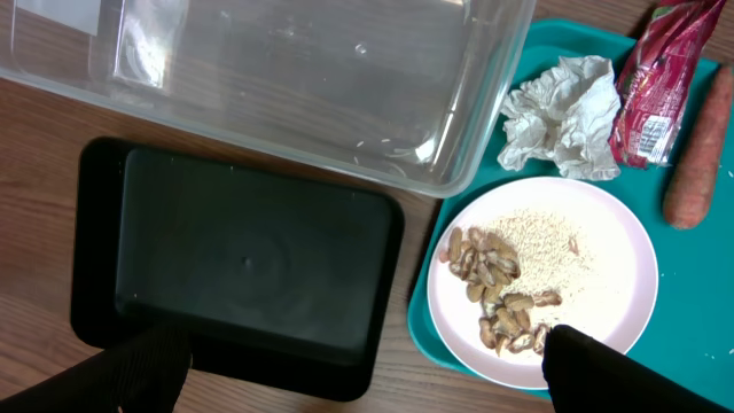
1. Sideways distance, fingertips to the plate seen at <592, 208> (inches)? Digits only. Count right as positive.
7.2
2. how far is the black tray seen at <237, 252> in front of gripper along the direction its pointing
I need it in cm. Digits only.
22.1
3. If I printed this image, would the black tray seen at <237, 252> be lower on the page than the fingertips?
no
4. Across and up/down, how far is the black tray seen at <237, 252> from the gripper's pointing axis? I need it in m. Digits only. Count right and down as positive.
[-0.121, 0.118]
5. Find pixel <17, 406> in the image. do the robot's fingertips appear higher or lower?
higher
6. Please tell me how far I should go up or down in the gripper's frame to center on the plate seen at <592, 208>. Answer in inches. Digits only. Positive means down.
2.4
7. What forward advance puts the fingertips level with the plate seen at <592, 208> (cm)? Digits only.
20.2
